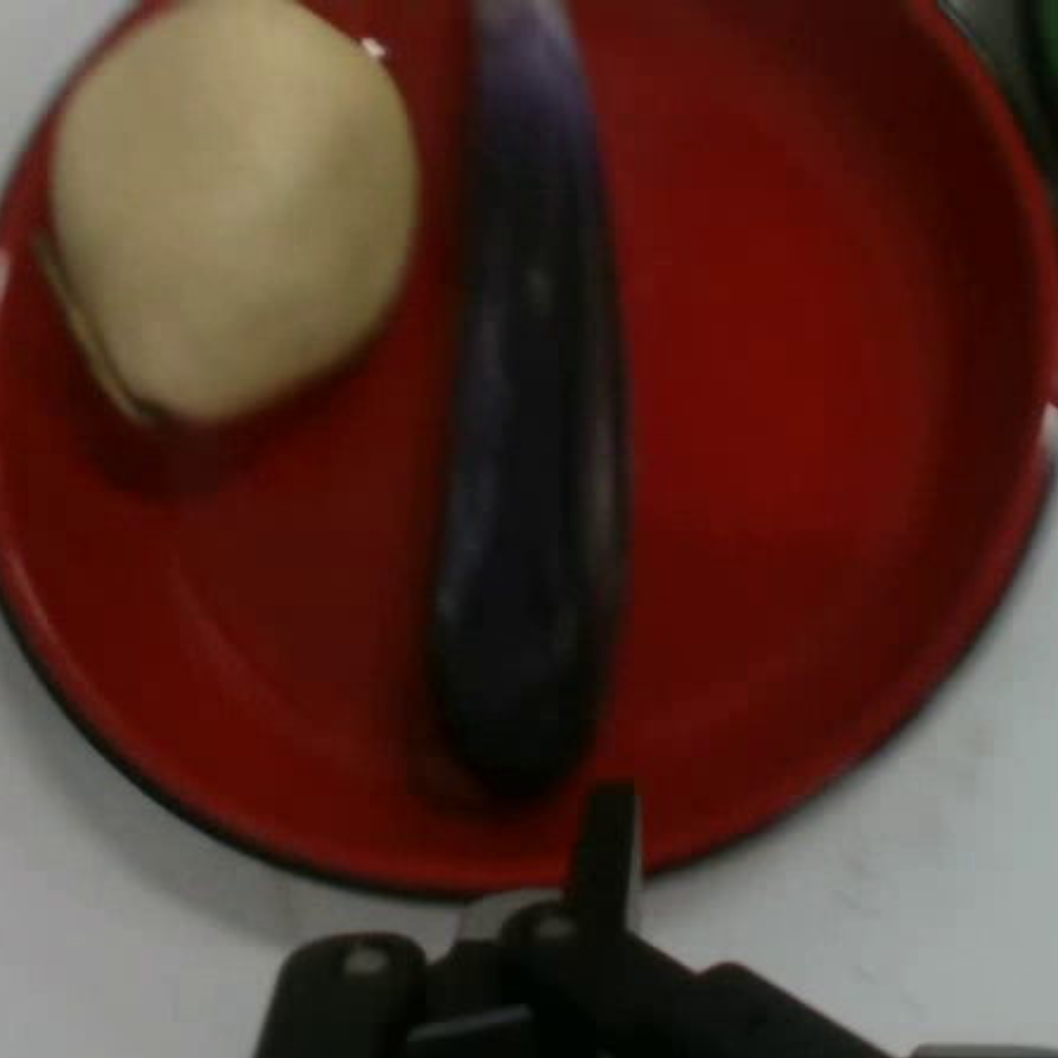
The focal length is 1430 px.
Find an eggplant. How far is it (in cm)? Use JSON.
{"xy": [526, 403], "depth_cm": 30.3}
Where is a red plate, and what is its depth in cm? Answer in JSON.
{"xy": [865, 356], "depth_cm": 33.0}
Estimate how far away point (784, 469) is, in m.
0.33
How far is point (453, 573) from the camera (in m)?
0.30
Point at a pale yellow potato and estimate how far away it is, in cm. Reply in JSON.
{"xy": [233, 200], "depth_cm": 28.5}
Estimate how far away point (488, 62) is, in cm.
32.9
